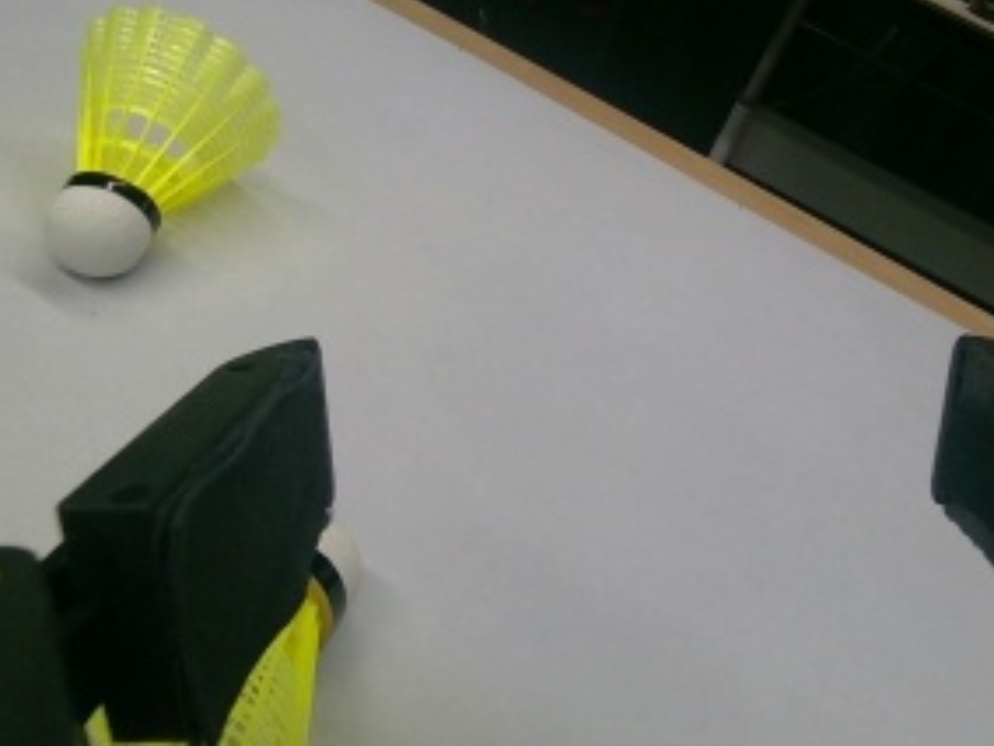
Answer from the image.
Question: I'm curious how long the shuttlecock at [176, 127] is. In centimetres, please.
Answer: The estimated length of the shuttlecock at [176, 127] is 7.4 centimetres.

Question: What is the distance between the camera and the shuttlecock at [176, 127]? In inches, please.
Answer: Along the camera's viewing axis, the shuttlecock at [176, 127] is 9.2 inches out.

